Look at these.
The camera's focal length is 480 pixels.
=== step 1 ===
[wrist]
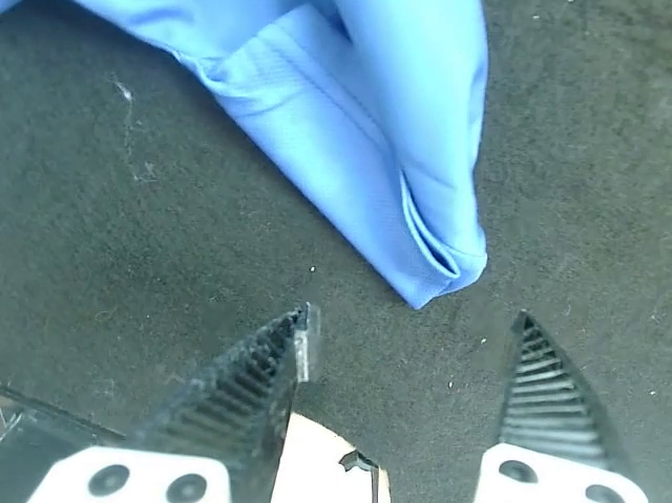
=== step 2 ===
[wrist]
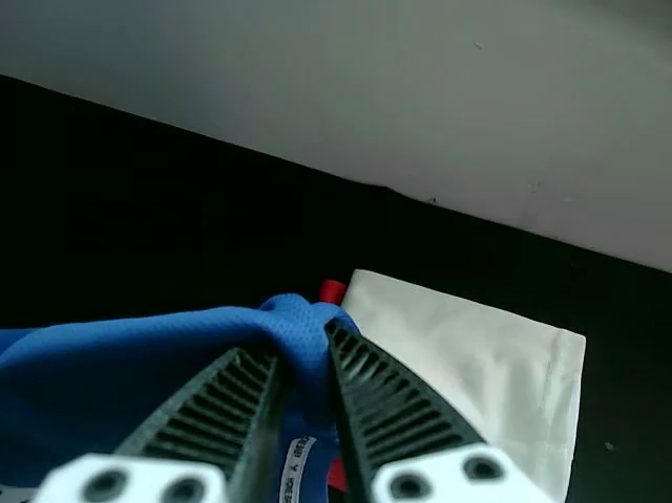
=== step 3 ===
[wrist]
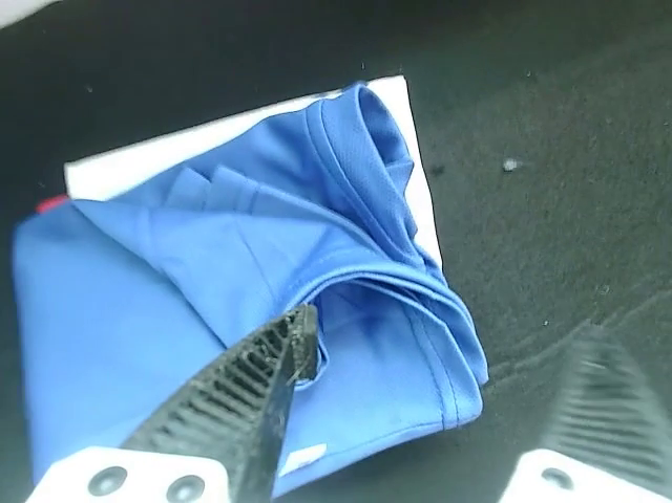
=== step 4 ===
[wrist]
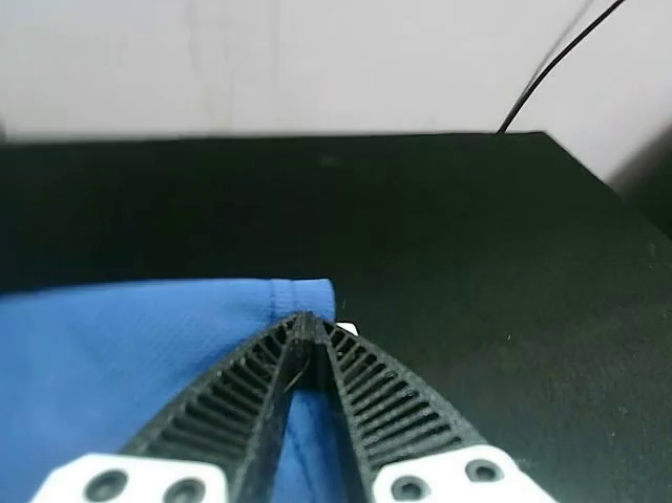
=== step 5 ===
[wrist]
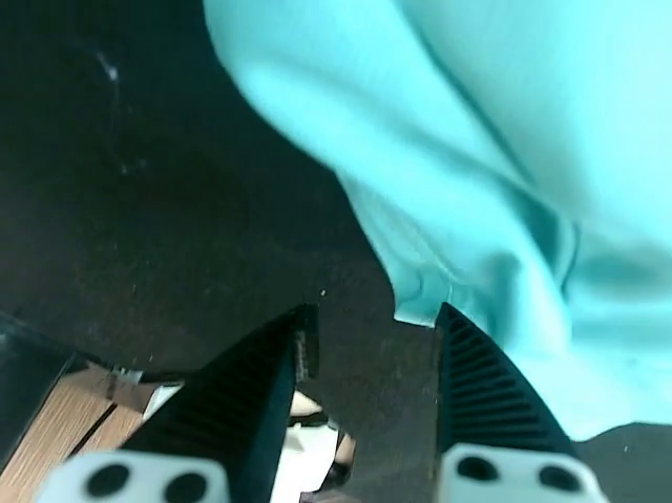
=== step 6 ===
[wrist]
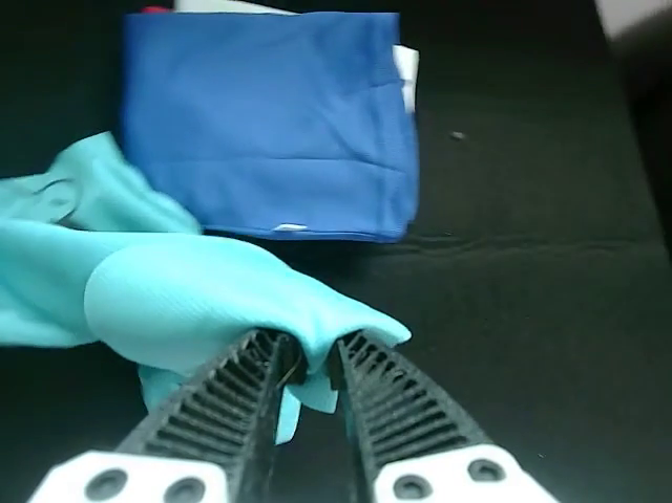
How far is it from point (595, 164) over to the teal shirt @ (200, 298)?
Close to 447 mm.
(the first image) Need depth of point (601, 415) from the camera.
90 mm from the camera.
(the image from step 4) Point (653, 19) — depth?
317 mm, roughly.
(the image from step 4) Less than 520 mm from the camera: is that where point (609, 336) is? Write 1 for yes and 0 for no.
1
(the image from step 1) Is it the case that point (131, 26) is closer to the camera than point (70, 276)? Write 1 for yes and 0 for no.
1
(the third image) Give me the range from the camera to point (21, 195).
276 mm or so.
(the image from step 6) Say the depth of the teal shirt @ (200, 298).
Somewhere near 131 mm.
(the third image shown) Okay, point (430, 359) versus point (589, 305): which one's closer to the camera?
Point (430, 359), it seems.
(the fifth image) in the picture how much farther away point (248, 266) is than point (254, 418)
About 86 mm further away.
